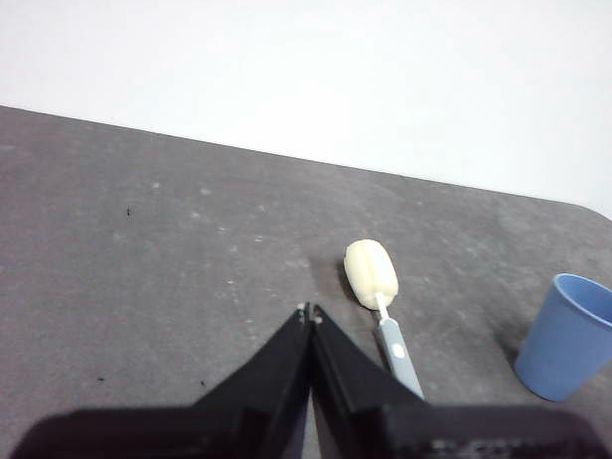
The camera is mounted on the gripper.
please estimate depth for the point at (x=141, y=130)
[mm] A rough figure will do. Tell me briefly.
Roughly 766 millimeters.
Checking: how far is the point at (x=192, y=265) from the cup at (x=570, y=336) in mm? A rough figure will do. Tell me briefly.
Straight line: 374 millimeters.
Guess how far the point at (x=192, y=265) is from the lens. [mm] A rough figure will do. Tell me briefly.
About 481 millimeters.
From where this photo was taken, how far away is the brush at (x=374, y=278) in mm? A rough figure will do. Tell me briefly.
Depth: 479 millimeters.
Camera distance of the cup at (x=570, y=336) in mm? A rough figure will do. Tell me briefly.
Around 413 millimeters.
